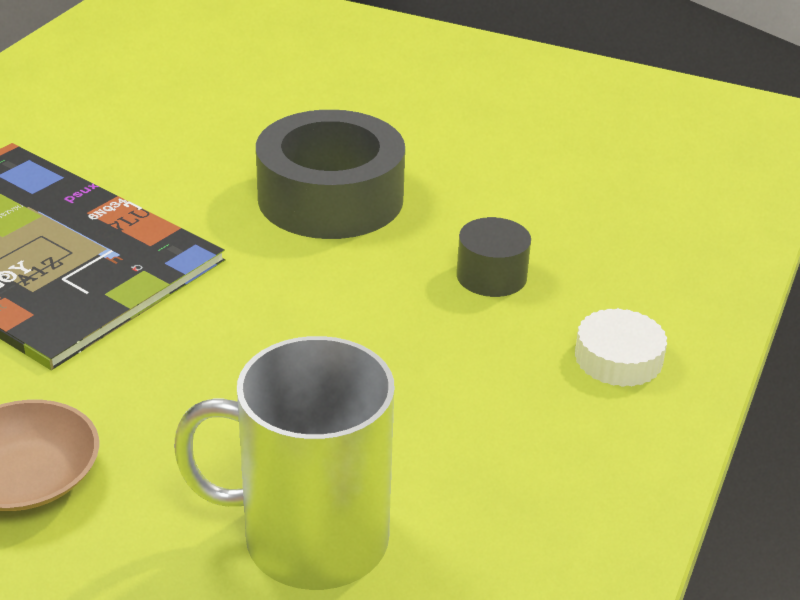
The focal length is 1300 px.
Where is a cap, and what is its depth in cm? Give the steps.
Position in the image: (620, 347)
Edge pixels: (576, 341), (664, 353)
Size in the image = sqrt((664 - 576)^2 + (353 - 341)^2) = 89 px
True size: about 5.8 cm
Distance from the camera = focal length * true size / size in the image = 1300 * 5.8 / 89 = 84.7 cm
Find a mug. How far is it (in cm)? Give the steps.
Position in the image: (306, 478)
Edge pixels: (278, 581), (287, 340)
Size in the image = sqrt((287 - 278)^2 + (581 - 340)^2) = 241 px
True size: about 13.2 cm
Distance from the camera = focal length * true size / size in the image = 1300 * 13.2 / 241 = 71.2 cm
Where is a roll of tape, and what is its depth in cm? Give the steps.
Position in the image: (330, 192)
Edge pixels: (257, 174), (404, 174)
Size in the image = 404 - 257 = 147 px
True size: about 11.1 cm
Distance from the camera = focal length * true size / size in the image = 1300 * 11.1 / 147 = 98.2 cm
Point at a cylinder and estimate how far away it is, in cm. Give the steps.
Position in the image: (493, 256)
Edge pixels: (491, 296), (496, 217)
Size in the image = sqrt((496 - 491)^2 + (296 - 217)^2) = 79 px
True size: about 6.0 cm
Distance from the camera = focal length * true size / size in the image = 1300 * 6.0 / 79 = 98.7 cm
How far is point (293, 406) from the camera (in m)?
0.728
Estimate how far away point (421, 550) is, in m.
0.733
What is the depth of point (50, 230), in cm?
96.2
